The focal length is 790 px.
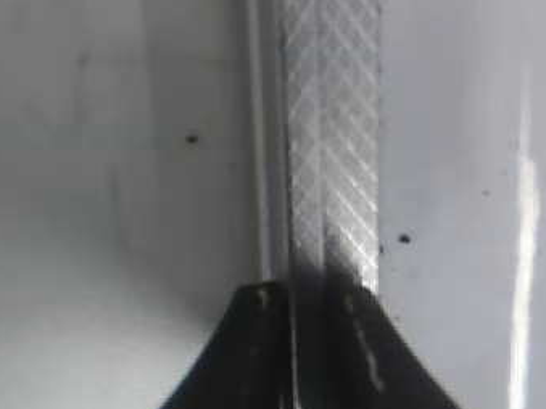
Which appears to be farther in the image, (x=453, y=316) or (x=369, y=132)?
(x=453, y=316)

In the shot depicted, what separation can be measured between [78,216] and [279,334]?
3.4cm

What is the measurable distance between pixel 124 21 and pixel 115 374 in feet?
0.182

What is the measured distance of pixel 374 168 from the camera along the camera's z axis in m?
0.120

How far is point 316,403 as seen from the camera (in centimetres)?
12.8

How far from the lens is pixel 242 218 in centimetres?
12.6

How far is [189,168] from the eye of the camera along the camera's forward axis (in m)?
0.121

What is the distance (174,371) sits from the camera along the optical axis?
0.430 ft

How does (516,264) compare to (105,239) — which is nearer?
(105,239)

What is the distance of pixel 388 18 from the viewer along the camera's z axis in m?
0.119

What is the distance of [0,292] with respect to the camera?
11.8cm

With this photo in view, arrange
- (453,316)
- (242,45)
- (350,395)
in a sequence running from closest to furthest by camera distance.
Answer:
(350,395) < (242,45) < (453,316)

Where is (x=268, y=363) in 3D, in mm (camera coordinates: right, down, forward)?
(-1, 19, 98)

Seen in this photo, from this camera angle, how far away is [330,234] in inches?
4.72

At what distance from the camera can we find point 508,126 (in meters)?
0.132

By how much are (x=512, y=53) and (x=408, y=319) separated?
0.158 feet

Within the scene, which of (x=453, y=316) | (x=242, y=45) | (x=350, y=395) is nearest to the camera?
(x=350, y=395)

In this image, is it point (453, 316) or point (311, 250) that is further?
point (453, 316)

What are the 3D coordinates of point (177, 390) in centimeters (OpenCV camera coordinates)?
(-1.1, 2.1, 9.1)

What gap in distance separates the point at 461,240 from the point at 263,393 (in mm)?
57

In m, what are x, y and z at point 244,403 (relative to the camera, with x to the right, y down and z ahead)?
(-0.003, 0.021, 0.088)

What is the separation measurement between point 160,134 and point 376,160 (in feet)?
0.108
